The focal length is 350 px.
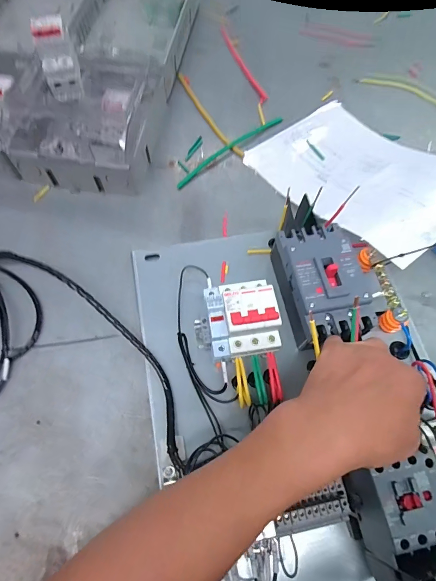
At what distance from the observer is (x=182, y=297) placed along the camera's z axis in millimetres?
419

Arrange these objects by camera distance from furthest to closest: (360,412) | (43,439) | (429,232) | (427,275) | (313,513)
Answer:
(427,275) → (429,232) → (43,439) → (313,513) → (360,412)

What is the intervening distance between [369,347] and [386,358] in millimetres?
17

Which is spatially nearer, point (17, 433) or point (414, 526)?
point (414, 526)

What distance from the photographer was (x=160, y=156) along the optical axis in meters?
0.536

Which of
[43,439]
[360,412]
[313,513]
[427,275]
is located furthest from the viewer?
[427,275]

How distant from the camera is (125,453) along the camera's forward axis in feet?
1.203

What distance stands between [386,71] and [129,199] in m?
0.522

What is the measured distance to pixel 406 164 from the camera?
50.5cm

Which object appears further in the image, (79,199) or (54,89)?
(79,199)

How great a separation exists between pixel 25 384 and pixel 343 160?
1.738ft

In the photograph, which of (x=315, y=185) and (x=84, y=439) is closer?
(x=84, y=439)

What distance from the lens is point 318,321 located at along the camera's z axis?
36.4 cm

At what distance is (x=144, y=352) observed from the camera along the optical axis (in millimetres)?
390

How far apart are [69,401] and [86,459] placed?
62 millimetres

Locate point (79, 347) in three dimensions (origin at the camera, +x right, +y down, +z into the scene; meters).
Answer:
(-0.161, 0.066, 0.403)

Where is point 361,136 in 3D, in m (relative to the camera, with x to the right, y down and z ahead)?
(0.230, -0.247, 0.557)

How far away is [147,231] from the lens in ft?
1.543

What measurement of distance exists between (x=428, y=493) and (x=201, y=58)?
28.16 inches

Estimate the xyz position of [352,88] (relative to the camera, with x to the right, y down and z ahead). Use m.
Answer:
(0.235, -0.352, 0.607)

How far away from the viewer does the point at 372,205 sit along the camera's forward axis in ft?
1.536

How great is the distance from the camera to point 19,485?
13.43 inches

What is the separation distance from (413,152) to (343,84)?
0.197 meters
